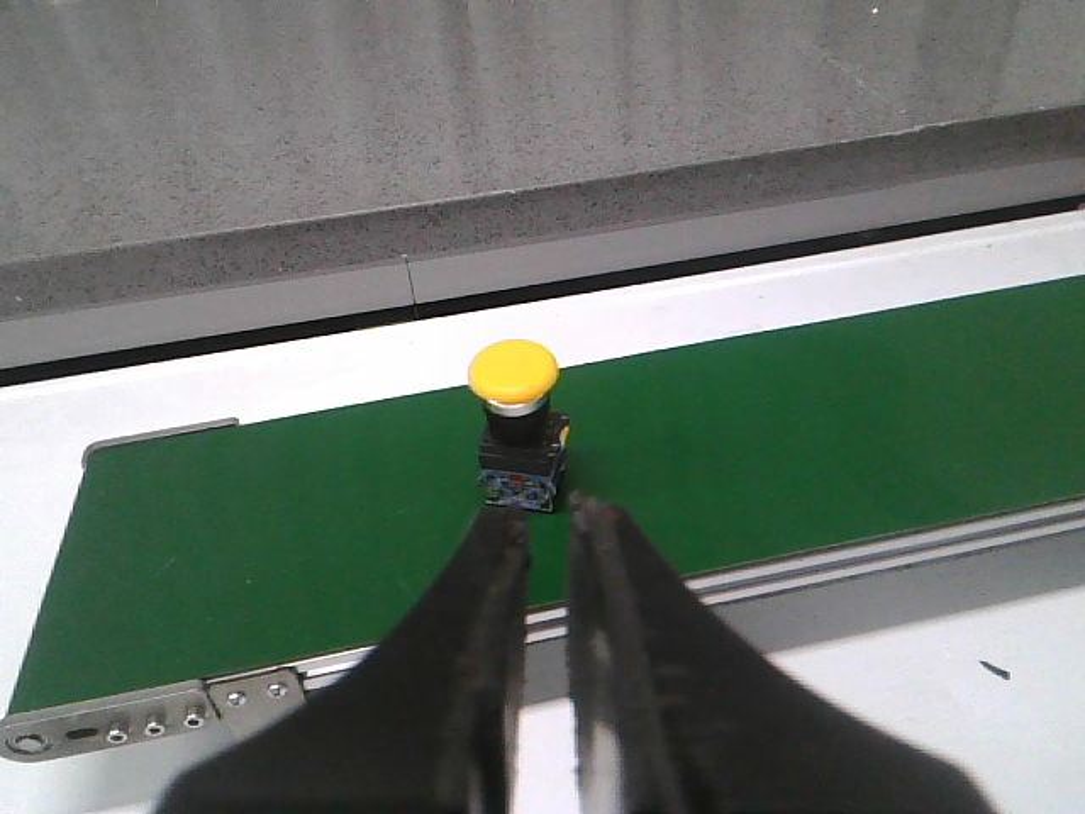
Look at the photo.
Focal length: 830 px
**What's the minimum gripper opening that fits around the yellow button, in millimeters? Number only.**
36

